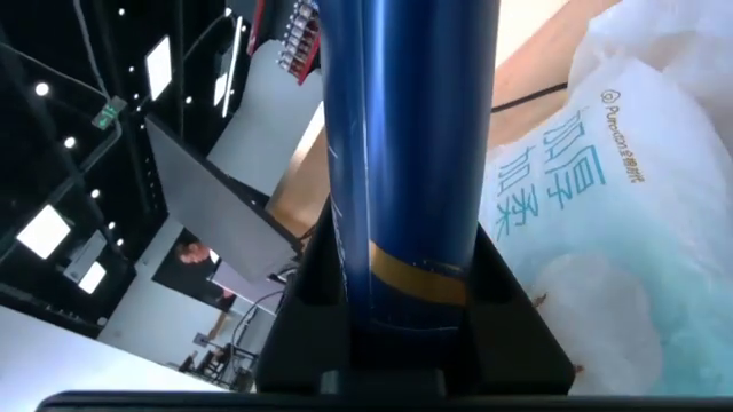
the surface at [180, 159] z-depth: 55 centimetres.
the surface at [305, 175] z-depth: 76 centimetres.
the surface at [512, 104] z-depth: 35 centimetres.
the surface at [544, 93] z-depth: 31 centimetres.
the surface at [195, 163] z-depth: 54 centimetres.
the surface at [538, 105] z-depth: 32 centimetres.
